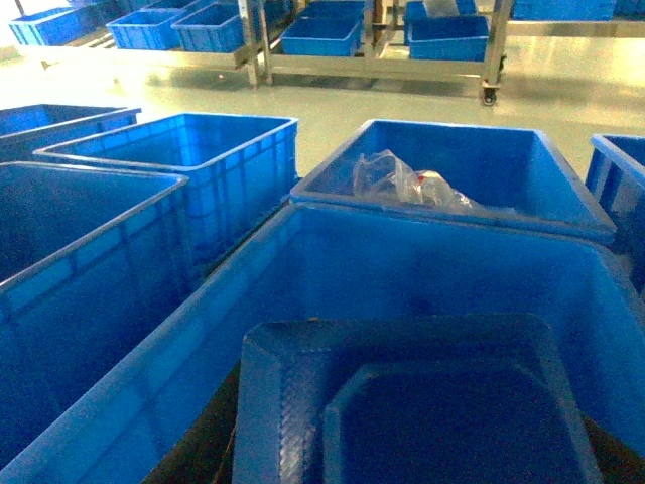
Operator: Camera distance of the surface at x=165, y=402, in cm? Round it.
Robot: About 27 cm from the camera.
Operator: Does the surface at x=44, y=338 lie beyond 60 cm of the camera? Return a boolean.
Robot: False
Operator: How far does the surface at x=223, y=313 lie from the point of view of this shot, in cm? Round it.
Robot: Close to 33 cm.
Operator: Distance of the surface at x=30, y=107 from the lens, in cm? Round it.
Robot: Depth: 109 cm.
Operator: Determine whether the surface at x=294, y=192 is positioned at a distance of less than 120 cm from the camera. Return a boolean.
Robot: True
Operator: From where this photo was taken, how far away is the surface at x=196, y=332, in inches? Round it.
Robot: Roughly 11 in.
